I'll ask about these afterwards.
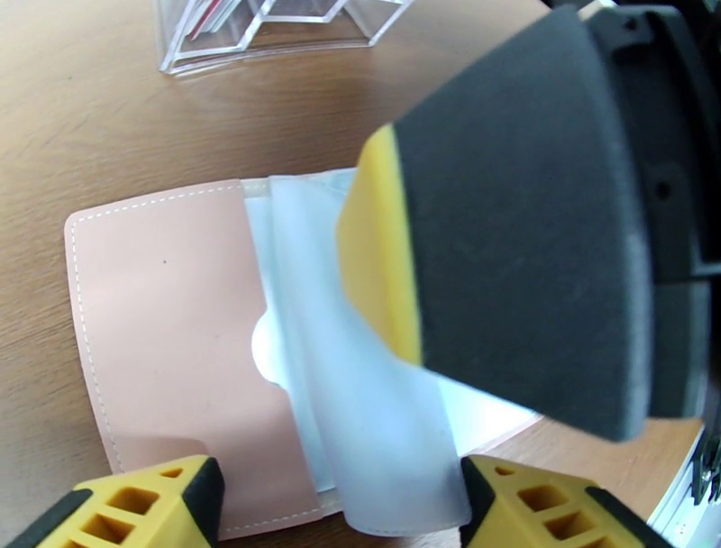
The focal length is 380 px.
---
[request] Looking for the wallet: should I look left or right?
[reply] left
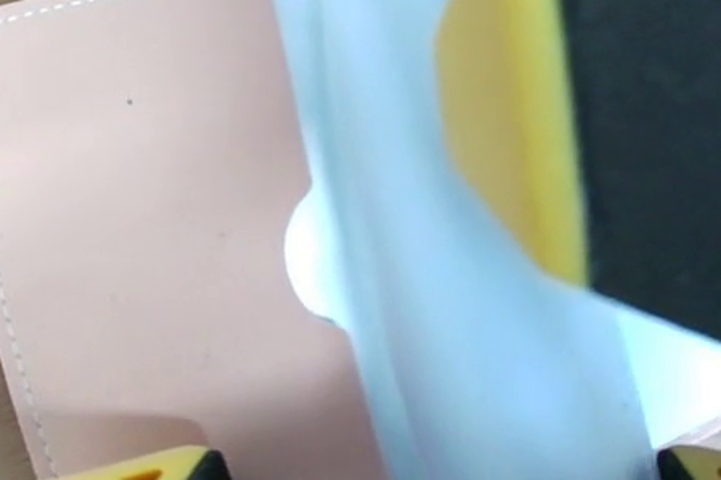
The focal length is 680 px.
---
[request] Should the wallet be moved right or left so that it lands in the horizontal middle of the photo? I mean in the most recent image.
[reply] right
